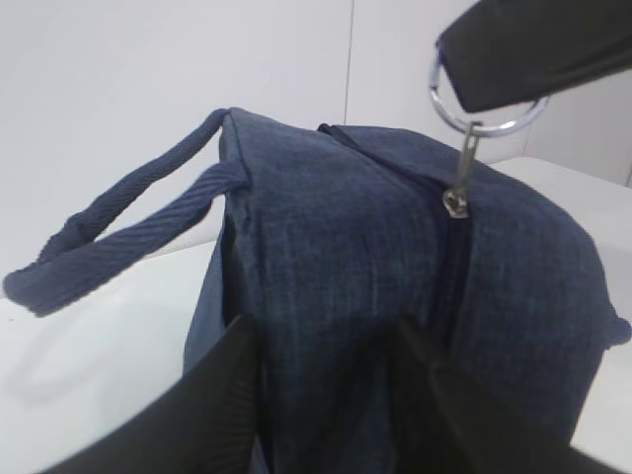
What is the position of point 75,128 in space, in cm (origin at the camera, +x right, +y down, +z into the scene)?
(-20.1, -7.7, 40.9)

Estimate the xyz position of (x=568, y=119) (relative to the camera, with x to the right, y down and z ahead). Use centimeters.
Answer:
(39.4, -15.8, 76.5)

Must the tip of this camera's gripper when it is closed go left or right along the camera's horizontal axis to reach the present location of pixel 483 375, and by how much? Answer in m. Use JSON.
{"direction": "right", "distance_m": 0.037}

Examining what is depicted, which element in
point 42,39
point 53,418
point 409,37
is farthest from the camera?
point 409,37

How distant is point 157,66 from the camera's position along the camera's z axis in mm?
424

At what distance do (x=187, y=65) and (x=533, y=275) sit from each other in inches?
15.56

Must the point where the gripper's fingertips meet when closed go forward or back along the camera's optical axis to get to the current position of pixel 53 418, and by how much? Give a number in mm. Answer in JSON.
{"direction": "forward", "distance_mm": 145}

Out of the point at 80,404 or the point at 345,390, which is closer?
the point at 345,390

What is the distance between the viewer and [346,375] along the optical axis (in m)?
0.109

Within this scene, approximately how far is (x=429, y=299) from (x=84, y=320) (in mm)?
296

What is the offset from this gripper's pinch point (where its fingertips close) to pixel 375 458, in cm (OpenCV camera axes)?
(1.1, 2.2, -1.0)

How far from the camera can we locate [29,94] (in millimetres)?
378

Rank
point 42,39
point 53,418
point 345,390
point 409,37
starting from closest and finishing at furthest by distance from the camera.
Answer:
1. point 345,390
2. point 53,418
3. point 42,39
4. point 409,37

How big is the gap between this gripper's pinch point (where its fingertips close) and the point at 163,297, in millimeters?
275

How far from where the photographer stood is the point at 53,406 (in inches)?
10.73

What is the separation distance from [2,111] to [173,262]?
0.563 ft

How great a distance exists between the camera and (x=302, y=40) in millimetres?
495

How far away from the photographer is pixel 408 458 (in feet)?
0.325

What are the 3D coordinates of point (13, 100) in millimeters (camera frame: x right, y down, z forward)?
(-231, -92, 374)

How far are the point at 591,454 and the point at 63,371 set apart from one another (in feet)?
1.013

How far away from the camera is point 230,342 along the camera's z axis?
0.327ft

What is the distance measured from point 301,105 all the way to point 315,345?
45.1cm

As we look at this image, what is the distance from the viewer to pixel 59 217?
0.431 m

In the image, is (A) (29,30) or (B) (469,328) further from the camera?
(A) (29,30)

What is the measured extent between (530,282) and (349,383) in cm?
4.9

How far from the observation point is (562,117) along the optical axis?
0.764 metres

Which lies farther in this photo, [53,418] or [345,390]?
[53,418]
